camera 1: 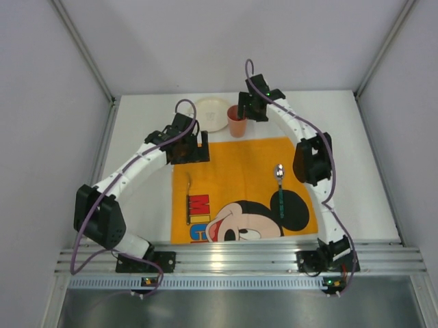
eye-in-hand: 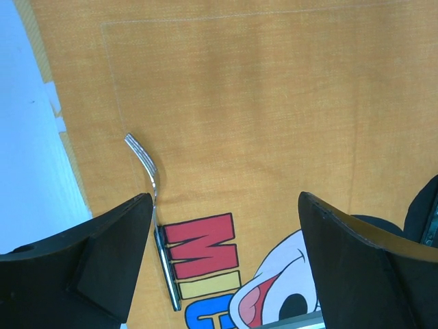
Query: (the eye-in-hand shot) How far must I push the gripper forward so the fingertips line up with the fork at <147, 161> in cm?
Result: About 8 cm.
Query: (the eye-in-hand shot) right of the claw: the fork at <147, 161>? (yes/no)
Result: No.
